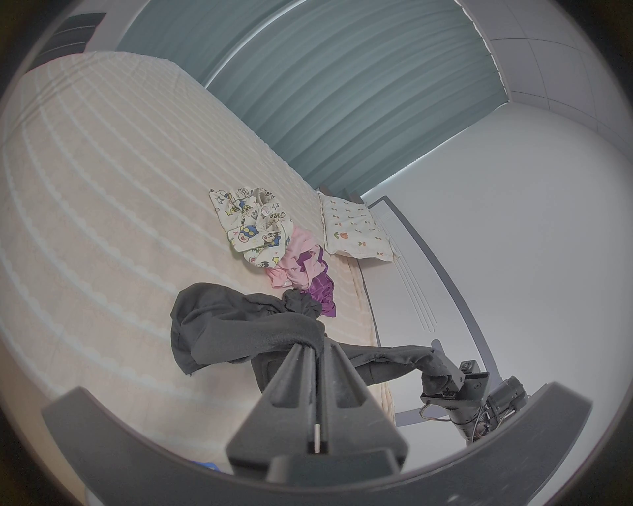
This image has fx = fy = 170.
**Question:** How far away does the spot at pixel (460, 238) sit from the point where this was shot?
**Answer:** Its depth is about 0.750 m.

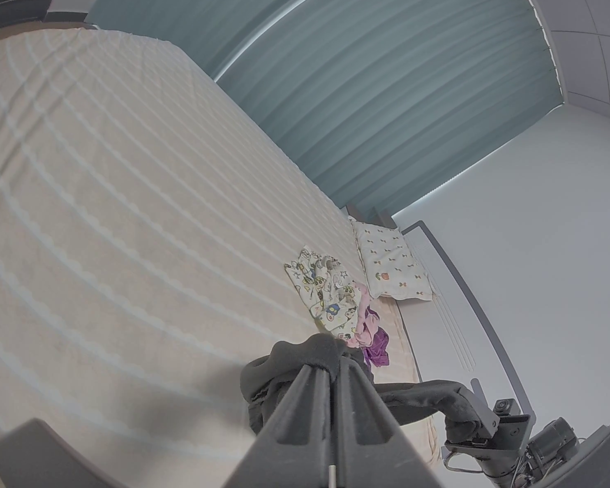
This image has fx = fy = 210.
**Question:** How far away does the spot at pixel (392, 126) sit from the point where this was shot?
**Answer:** Its depth is about 1.411 m.

